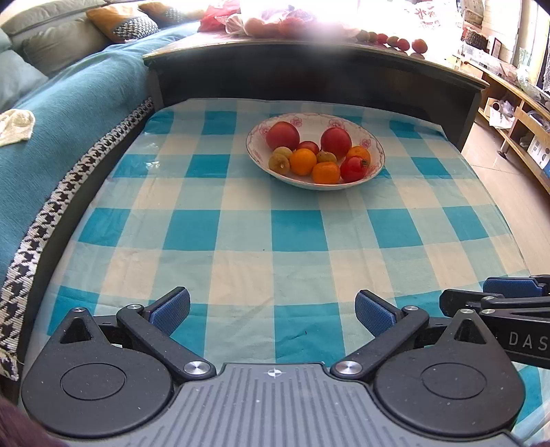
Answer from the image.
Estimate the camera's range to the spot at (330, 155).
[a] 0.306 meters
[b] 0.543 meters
a
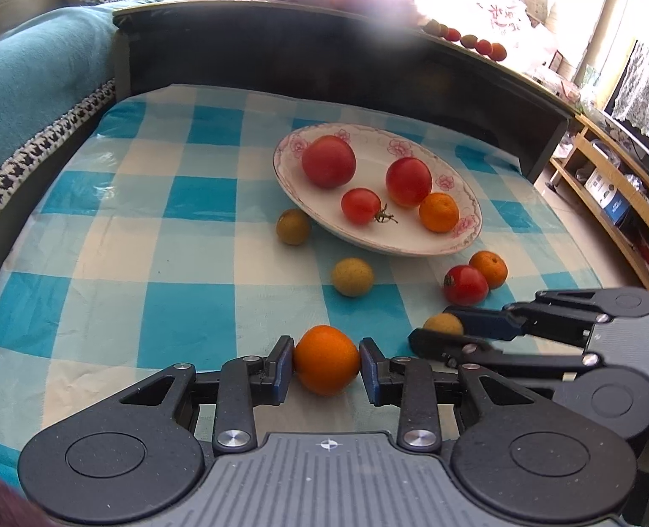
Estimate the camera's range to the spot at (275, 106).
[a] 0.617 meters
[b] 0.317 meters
b
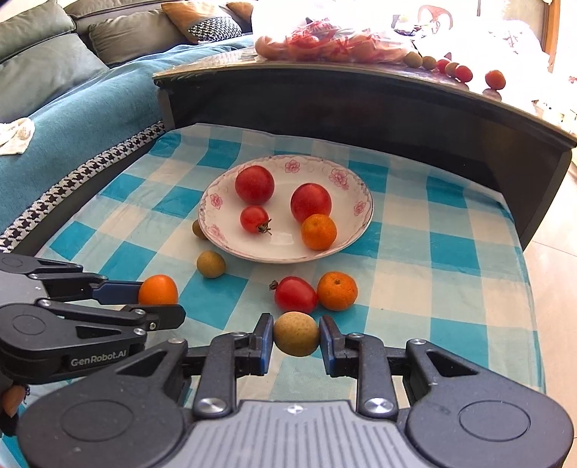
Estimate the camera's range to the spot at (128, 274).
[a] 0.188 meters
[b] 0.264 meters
b
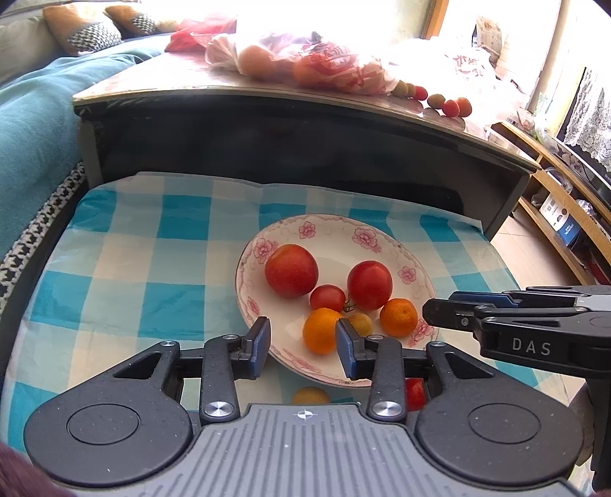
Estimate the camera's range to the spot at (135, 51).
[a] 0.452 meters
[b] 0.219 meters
a
